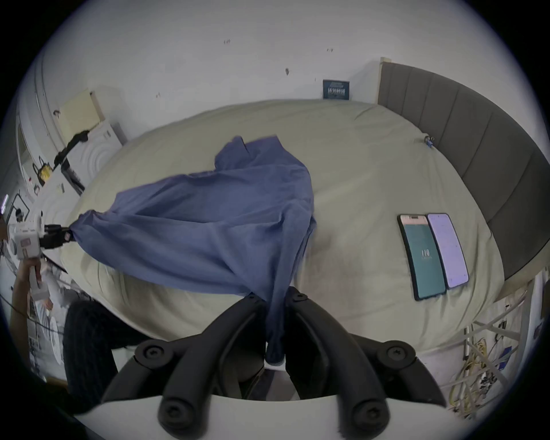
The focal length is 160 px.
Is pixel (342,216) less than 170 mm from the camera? No.
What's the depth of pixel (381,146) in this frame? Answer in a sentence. I'd say 371 mm.
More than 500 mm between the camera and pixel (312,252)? No.
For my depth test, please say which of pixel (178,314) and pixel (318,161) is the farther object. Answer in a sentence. It's pixel (318,161).
